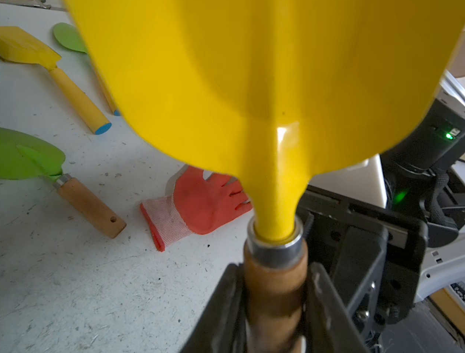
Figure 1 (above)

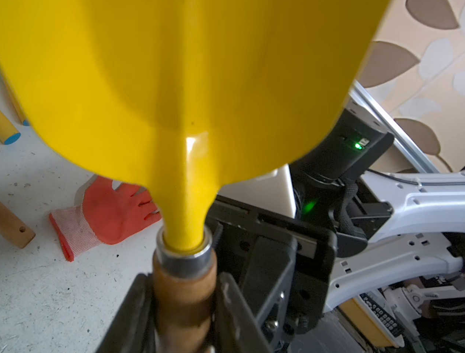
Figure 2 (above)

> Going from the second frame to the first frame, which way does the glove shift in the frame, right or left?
Right.
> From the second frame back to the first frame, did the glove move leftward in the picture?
No.
